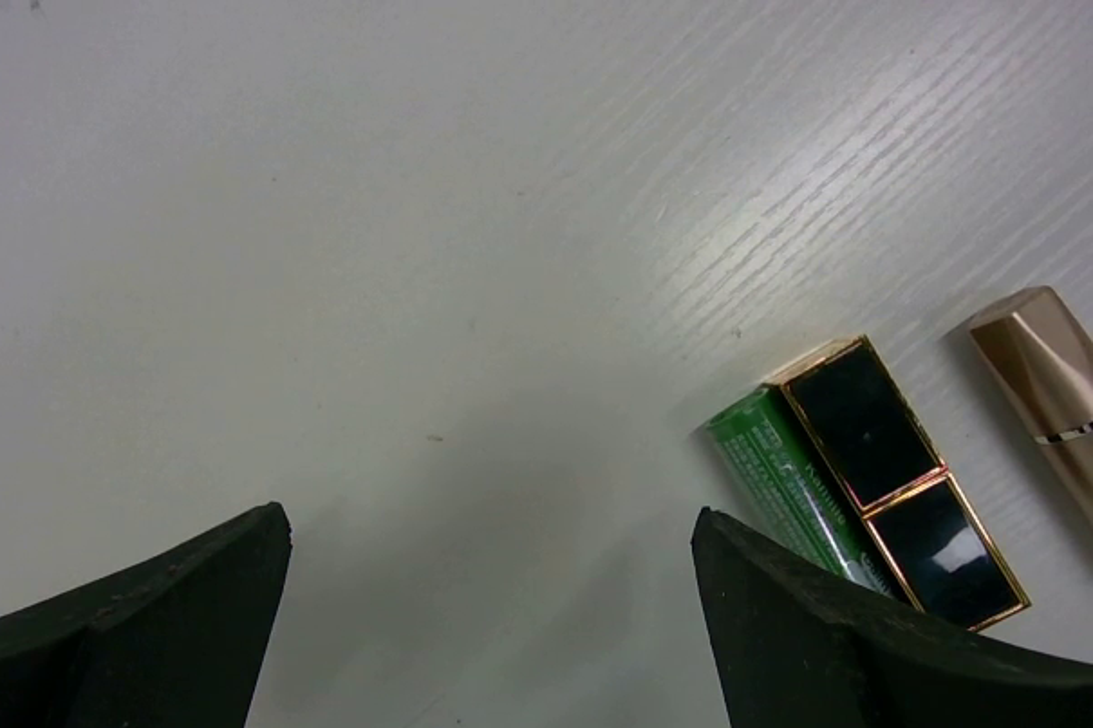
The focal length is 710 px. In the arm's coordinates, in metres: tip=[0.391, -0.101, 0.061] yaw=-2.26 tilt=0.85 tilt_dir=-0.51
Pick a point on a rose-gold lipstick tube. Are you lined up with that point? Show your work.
Rose-gold lipstick tube: pixel (1034, 344)
Spot straight below the gripper: (533, 493)
Gap right in the image ≈ 0.119 m
Gap up in the image ≈ 0.038 m
Image right, in the arm's axes = (cos(yaw), sin(yaw)) = (cos(-2.26), sin(-2.26)) = (-0.636, -0.772)
Image up, in the arm's axes = (-sin(yaw), cos(yaw)) = (0.772, -0.636)
Move = gap right × image right + gap up × image up = 0.119 × (-0.636, -0.772) + 0.038 × (0.772, -0.636) = (-0.046, -0.116) m
Target = tip + move = (0.391, -0.101) + (-0.046, -0.116) = (0.345, -0.217) m
Length of the move = √((-0.046)² + (-0.116)²) = 0.125 m
Lined up (within 0.02 m)? 0.125 ≥ 0.02, so no
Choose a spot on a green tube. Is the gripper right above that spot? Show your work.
Green tube: pixel (757, 434)
Spot straight below the gripper: (533, 493)
Gap right in the image ≈ 0.059 m
Gap up in the image ≈ 0.018 m
Image right, in the arm's axes = (cos(yaw), sin(yaw)) = (cos(-2.26), sin(-2.26)) = (-0.636, -0.772)
Image up, in the arm's axes = (-sin(yaw), cos(yaw)) = (0.772, -0.636)
Move = gap right × image right + gap up × image up = 0.059 × (-0.636, -0.772) + 0.018 × (0.772, -0.636) = (-0.024, -0.057) m
Target = tip + move = (0.391, -0.101) + (-0.024, -0.057) = (0.367, -0.158) m
Length of the move = √((-0.024)² + (-0.057)²) = 0.062 m
Lined up (within 0.02 m)? 0.062 ≥ 0.02, so no
